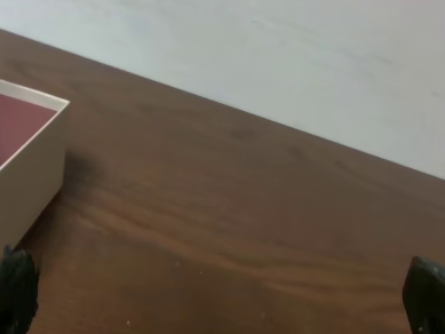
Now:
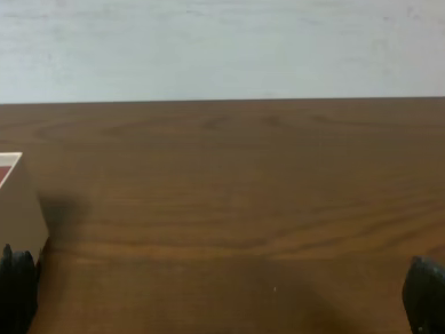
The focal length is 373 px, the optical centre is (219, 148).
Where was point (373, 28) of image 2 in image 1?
[419, 98]
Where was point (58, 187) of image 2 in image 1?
[80, 143]
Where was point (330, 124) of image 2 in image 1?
[348, 173]
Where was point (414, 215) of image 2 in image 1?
hidden
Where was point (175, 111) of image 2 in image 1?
[207, 109]
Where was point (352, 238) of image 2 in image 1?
[345, 291]
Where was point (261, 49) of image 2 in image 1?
[308, 81]
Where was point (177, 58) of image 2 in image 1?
[227, 61]
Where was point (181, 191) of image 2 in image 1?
[195, 189]
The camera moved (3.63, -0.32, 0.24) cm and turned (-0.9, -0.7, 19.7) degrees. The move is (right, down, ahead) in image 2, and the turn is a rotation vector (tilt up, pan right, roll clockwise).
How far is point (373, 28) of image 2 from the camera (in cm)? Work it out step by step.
Match in image 1: (419, 98)
Lens distortion: small
Corrected for the turn = (419, 98) rotated by (0.9, 0.7, -19.7) degrees = (396, 26)
Parallax in x = 396 - 373 = 23 px
Pixels from centre = 396 - 219 = 177 px
Depth = (focal length · move right - pixels from centre · move ahead) / parallax = (373 · 3.63 - 177 · 0.24) / 23 = (1353.99 - 42.48) / 23 = 1311.51 / 23 = 57.0 cm
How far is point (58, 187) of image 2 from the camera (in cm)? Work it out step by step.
Match in image 1: (80, 143)
Lens distortion: small
Corrected for the turn = (80, 143) rotated by (0.9, 0.7, -19.7) degrees = (91, 183)
Parallax in x = 91 - 58 = 33 px
Pixels from centre = 91 - 219 = -128 px
Depth = (focal length · move right - pixels from centre · move ahead) / parallax = (373 · 3.63 - (-128) · 0.24) / 33 = (1353.99 - (-30.72)) / 33 = 1384.71 / 33 = 42.0 cm
